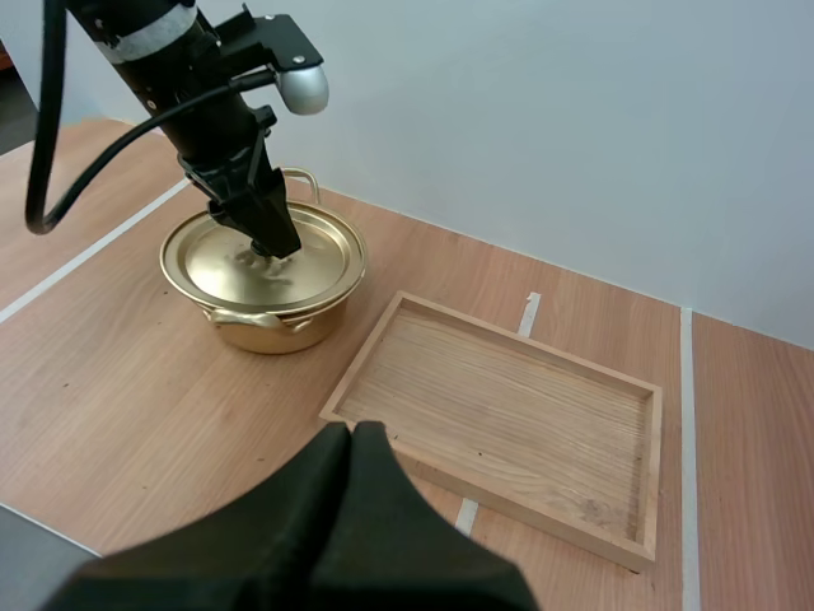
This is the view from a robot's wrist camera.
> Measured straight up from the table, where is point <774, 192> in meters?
~0.153 m
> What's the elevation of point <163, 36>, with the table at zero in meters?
~0.261 m
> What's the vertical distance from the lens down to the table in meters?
~0.366 m
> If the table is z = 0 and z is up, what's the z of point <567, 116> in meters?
~0.169 m
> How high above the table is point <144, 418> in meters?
~0.000 m
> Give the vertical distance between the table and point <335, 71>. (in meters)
~0.151 m
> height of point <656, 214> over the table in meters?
~0.098 m
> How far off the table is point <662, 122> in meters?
~0.186 m
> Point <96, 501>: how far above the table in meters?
~0.000 m
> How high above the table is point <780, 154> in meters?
~0.186 m
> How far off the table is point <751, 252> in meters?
~0.089 m
